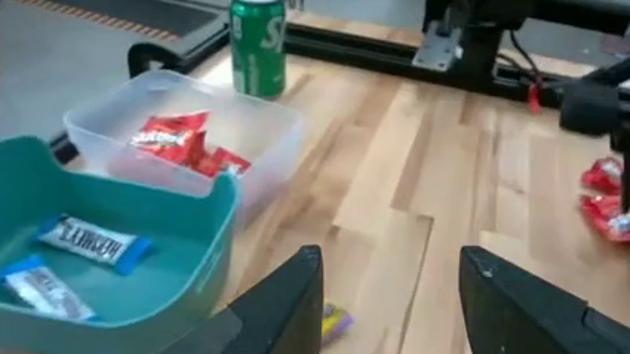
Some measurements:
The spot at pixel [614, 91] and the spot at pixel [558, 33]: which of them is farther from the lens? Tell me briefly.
Farther: the spot at pixel [558, 33]
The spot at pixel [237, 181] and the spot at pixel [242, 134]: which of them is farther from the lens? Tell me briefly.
Farther: the spot at pixel [242, 134]
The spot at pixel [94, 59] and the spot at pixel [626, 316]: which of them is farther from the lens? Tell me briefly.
Farther: the spot at pixel [94, 59]
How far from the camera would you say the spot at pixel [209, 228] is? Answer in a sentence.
It's 38.6 centimetres away.
